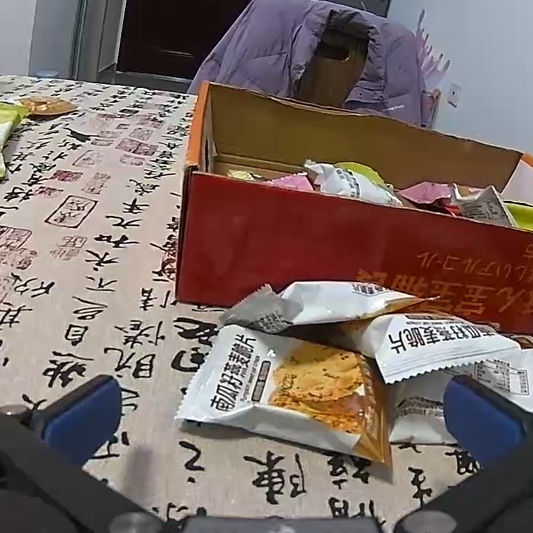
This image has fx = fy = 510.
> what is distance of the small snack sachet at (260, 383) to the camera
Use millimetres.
It's roughly 201 millimetres from the lens.
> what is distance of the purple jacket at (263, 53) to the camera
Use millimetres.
It's roughly 1166 millimetres from the lens.
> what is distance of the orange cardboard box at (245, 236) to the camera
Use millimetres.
It's roughly 235 millimetres from the lens.
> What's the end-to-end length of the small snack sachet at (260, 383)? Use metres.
I'd put the small snack sachet at (260, 383) at 0.08 metres.
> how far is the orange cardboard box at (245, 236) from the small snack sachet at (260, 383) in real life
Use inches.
Best guess: 3 inches.
